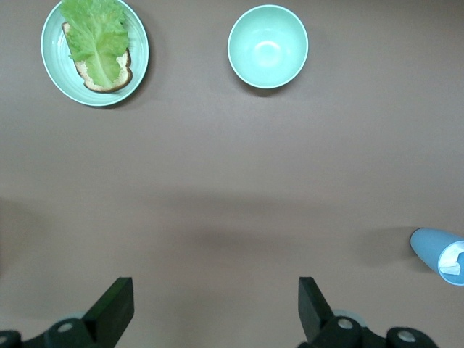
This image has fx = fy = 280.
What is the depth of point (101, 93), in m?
0.531
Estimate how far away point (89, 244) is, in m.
0.586
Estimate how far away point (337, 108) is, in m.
0.528
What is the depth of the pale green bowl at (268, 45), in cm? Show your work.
Real size ≈ 13.5 cm
Opposite edges: (228, 46), (308, 46)
Apparent size = 308 − 228 = 80 px
Distance = focal length × real size / apparent size = 280 × 13.5 / 80 = 47.2 cm
